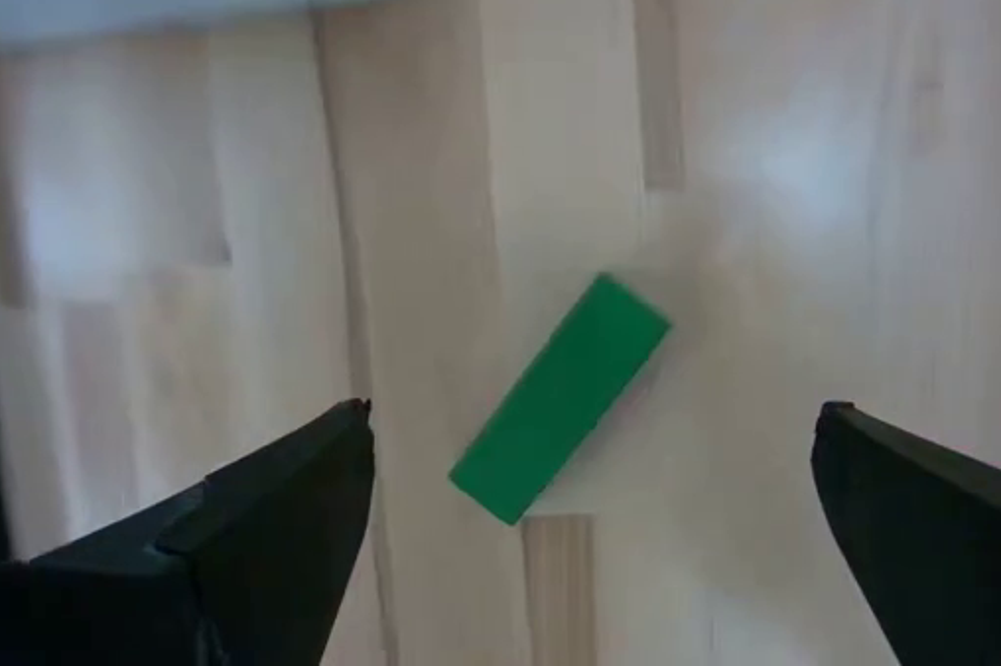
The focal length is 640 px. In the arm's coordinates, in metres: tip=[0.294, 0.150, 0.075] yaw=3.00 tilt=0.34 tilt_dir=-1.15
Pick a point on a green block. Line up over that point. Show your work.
Green block: at (609, 332)
Going straight down, the gripper lands at: (622, 371)
Error right in the picture ≈ -0.004 m
Error up in the picture ≈ 0.011 m
Picture right, in the arm's axes = (cos(yaw), sin(yaw)) = (cos(3.00), sin(3.00)) = (-0.990, 0.141)
Picture up, in the arm's axes = (-sin(yaw), cos(yaw)) = (-0.141, -0.990)
Move = error right · picture right + error up · picture up = -0.004 · (-0.990, 0.141) + 0.011 · (-0.141, -0.990) = (0.002, -0.011) m
Goal = tip + move = (0.294, 0.150) + (0.002, -0.011) = (0.296, 0.139) m
Distance to move = √(0.002² + (-0.011)²) = 0.011 m
Lined up before the move (within 0.02 m)? 0.011 < 0.02, so yes
